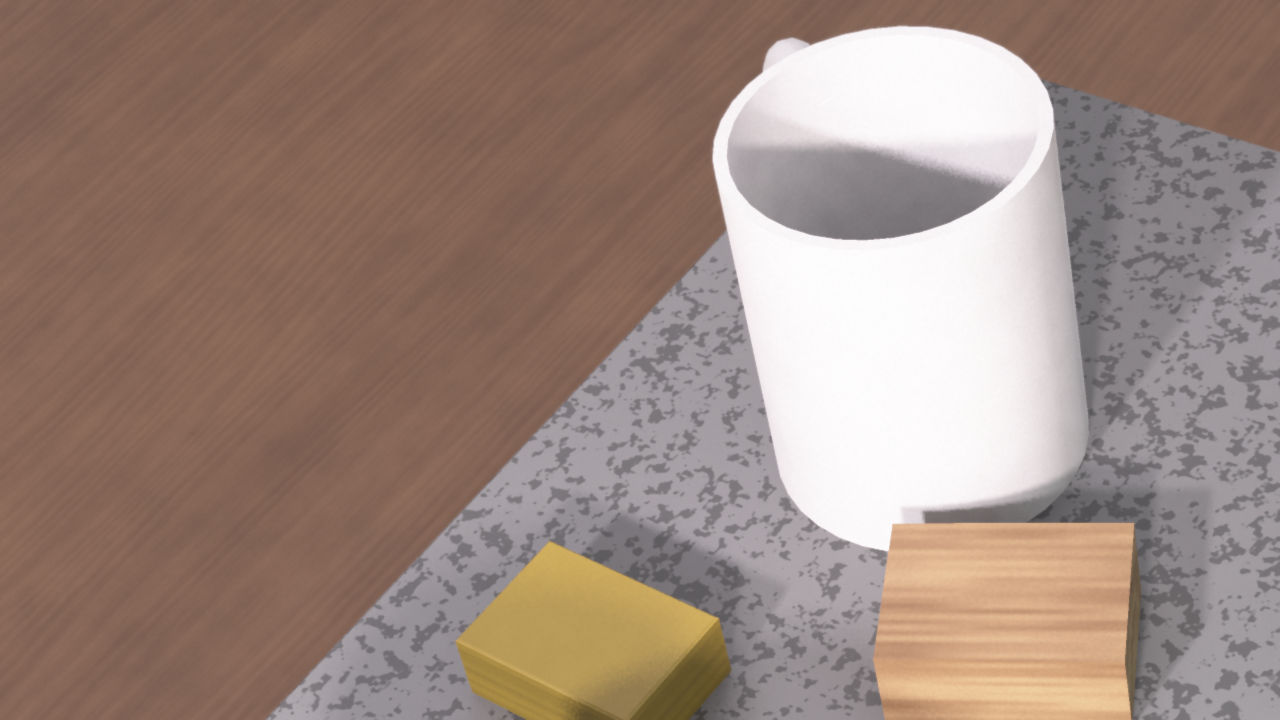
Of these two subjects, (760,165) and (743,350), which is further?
(743,350)

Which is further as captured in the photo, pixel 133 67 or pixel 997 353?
pixel 133 67

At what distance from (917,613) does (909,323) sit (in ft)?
0.203

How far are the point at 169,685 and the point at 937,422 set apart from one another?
3.983ft

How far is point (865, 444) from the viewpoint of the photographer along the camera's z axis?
0.686m

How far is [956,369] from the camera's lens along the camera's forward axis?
2.195ft

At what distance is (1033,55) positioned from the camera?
210.3 centimetres

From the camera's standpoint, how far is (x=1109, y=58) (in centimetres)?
208.7

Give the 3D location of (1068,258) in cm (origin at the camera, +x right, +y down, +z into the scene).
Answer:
(9.4, -2.2, 68.7)

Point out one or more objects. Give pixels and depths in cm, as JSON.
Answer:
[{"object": "block", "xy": [1009, 622], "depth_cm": 66.0}]

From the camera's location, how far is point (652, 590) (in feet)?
2.258

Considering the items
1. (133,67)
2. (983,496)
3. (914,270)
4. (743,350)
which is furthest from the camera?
(133,67)

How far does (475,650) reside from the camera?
685mm

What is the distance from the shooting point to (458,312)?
6.630ft

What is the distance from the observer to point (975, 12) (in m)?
2.147

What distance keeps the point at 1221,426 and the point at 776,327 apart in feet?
0.375

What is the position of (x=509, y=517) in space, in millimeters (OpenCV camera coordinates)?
(-31, 37, 739)

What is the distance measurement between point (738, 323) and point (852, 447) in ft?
0.299
